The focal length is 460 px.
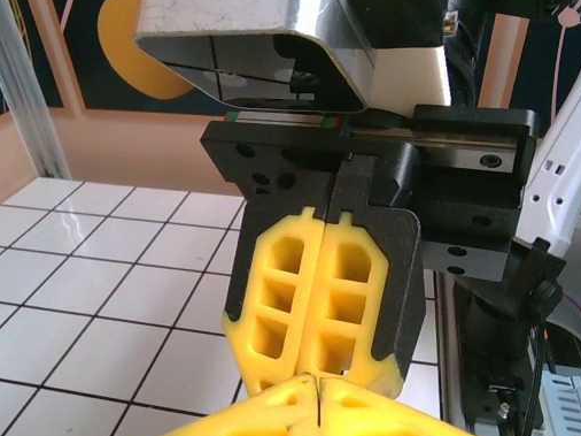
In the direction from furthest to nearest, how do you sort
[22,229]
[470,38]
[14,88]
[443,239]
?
[14,88] → [22,229] → [470,38] → [443,239]

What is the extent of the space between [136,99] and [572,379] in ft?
2.458

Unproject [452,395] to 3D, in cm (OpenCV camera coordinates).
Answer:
(15.9, 17.3, 43.1)

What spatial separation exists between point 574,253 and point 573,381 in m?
0.227

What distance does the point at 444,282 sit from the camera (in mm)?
565

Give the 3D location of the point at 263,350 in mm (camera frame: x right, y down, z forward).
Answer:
(-8, 38, 129)

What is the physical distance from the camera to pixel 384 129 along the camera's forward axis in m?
0.138

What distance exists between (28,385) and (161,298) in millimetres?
165

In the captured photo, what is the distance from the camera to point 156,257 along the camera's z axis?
2.089 ft

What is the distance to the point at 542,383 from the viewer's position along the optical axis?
1.443ft

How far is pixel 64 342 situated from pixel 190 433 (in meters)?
0.515

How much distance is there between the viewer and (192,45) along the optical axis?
9.8 centimetres

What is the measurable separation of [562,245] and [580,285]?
22.9cm

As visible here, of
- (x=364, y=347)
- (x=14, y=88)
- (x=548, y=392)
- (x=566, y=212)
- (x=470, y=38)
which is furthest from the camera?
(x=14, y=88)

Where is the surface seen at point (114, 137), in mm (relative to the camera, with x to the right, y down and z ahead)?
(-320, -146, 842)

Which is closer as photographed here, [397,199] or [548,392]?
[397,199]

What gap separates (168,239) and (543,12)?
570 millimetres

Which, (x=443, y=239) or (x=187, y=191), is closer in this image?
(x=443, y=239)

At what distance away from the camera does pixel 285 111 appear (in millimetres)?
145

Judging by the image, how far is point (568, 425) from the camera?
40.2 centimetres

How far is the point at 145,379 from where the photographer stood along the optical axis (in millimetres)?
468

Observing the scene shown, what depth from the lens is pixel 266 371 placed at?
0.121 metres
